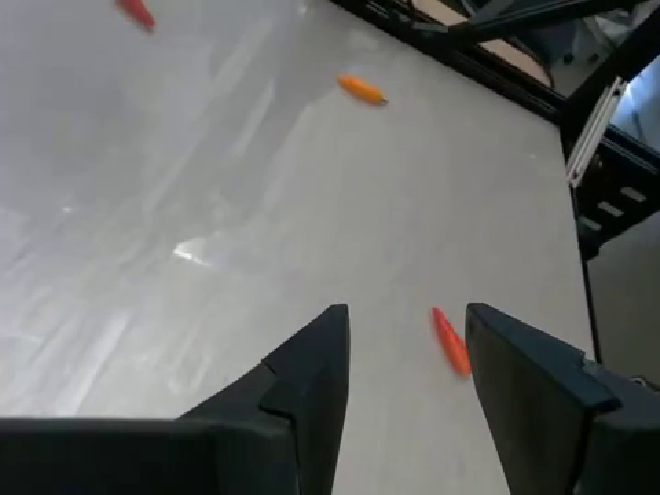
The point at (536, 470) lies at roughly 6.9 cm from the camera.
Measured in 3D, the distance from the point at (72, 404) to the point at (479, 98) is 55.8 cm.
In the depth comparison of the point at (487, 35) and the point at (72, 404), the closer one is the point at (72, 404).
